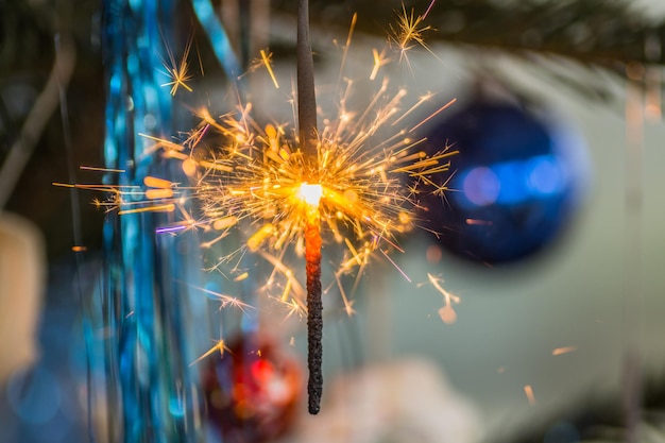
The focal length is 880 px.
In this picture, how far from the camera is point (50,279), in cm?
32.4 centimeters
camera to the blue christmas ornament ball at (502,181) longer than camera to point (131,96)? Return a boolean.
true
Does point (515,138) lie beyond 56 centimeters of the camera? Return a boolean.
false
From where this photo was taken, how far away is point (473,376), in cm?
37.7 centimeters
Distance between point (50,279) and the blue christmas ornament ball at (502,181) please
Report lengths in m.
0.169 meters
